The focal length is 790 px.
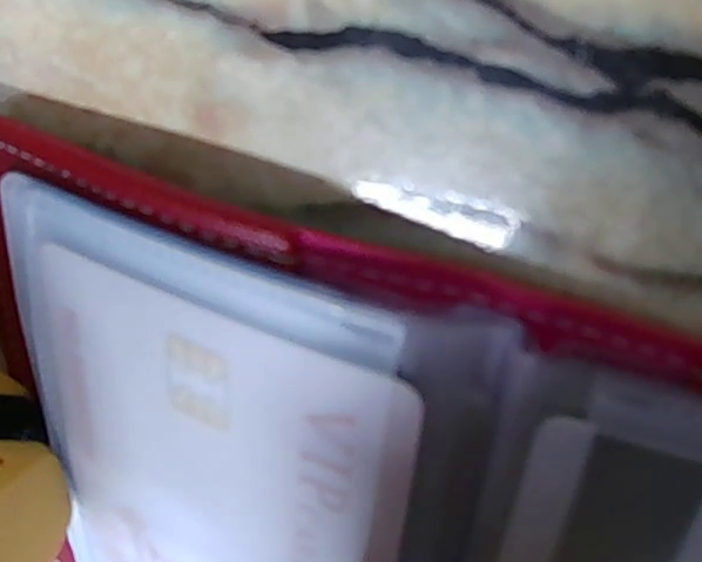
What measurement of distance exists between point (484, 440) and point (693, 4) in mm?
49

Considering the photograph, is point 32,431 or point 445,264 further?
point 32,431

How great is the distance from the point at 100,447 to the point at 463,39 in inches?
3.10

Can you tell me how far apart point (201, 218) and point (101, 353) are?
0.093 feet

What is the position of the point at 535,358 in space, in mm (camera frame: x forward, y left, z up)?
(76, -18, -8)

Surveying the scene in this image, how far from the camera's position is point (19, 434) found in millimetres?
127

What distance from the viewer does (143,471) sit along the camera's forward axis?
4.25 inches

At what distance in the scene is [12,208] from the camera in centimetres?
10.0

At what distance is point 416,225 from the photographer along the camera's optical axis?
0.081 meters

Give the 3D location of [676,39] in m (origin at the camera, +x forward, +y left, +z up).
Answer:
(0.061, -0.028, 0.020)

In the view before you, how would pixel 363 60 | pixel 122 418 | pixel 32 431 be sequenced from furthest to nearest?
pixel 32 431
pixel 122 418
pixel 363 60

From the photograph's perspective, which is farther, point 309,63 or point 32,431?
point 32,431

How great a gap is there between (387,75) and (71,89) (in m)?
0.046

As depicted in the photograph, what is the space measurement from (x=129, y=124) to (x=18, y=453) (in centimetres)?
5.2

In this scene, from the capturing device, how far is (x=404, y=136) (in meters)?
0.078

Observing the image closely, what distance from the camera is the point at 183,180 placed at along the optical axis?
0.308ft

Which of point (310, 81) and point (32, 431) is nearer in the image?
point (310, 81)

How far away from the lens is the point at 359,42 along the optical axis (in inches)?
2.97

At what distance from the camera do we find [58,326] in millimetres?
104

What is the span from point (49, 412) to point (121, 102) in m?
0.051

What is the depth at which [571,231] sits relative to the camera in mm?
74

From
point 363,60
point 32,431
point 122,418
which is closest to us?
point 363,60

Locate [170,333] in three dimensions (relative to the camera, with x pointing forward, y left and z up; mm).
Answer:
(92, 21, -7)
